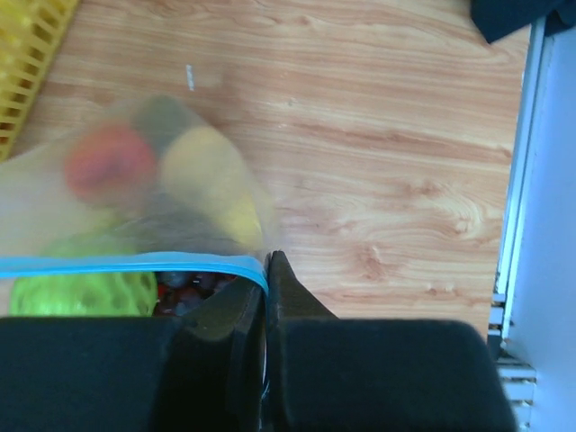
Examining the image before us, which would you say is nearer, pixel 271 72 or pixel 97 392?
pixel 97 392

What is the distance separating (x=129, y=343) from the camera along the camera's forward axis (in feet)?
0.105

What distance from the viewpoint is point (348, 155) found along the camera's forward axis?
389 millimetres

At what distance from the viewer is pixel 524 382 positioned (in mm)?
443

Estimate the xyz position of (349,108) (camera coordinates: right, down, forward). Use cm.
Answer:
(7.1, -11.6, 38.5)

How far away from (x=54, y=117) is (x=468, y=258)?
1.584ft

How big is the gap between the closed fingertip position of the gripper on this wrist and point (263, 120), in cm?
25.7

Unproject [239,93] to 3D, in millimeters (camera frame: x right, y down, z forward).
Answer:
(-48, -128, 371)

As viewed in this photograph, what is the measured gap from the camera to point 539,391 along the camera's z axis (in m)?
0.438

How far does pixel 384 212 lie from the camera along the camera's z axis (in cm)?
39.9

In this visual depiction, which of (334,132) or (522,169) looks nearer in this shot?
(334,132)

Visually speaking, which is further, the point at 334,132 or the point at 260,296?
the point at 334,132

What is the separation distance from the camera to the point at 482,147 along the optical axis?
0.406 meters

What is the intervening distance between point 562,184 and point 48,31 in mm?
579

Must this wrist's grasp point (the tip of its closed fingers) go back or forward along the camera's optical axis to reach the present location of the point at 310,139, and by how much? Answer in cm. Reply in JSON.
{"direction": "forward", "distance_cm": 23.4}

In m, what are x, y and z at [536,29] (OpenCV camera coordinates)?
(0.301, -0.221, 0.415)

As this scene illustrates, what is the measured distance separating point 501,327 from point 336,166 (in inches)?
12.37

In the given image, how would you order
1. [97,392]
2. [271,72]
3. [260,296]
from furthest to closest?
[271,72], [260,296], [97,392]

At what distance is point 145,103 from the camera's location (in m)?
0.361

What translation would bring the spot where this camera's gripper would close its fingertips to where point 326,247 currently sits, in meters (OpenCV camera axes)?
(0.053, 0.018, 0.246)

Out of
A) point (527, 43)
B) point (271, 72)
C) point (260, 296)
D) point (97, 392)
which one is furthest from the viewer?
point (527, 43)

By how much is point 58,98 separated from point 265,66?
0.214 metres

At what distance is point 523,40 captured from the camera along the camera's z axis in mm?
400

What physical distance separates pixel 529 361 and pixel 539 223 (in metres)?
0.181

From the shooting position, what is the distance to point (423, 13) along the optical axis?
38.5cm

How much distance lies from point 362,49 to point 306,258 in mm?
238

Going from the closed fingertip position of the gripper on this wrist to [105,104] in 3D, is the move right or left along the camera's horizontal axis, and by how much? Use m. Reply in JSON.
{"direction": "left", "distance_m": 0.178}
